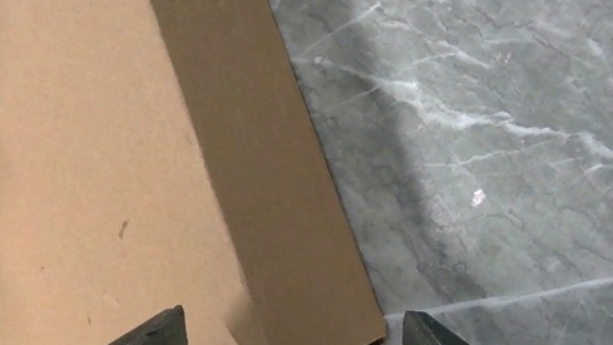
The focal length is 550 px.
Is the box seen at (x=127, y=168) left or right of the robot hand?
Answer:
left
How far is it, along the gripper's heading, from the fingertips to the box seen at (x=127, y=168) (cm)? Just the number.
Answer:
5.2
